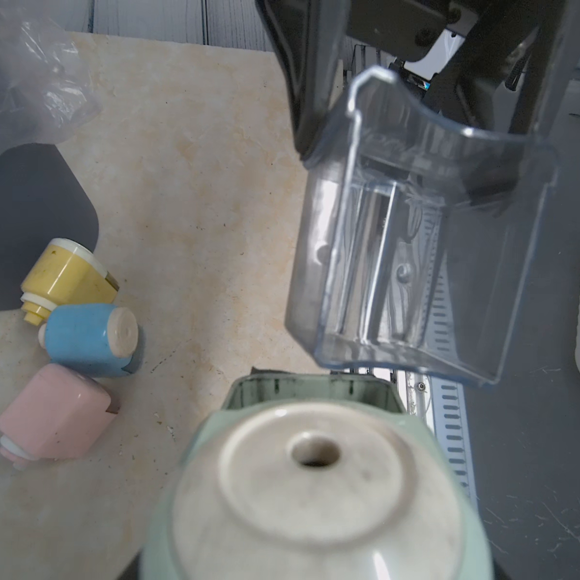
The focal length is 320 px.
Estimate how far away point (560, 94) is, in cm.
8.9
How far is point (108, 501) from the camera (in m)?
0.321
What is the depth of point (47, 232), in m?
0.345
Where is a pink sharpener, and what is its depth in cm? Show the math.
Position in the image: (53, 421)
Endpoints: (19, 394), (86, 450)
Span in the image = √((86 − 19)² + (450 − 394)²) = 87 px
Physical span ≈ 8.0 cm
Distance = focal length × physical span / span in the image = 320 × 8.0 / 87 = 29.4 cm
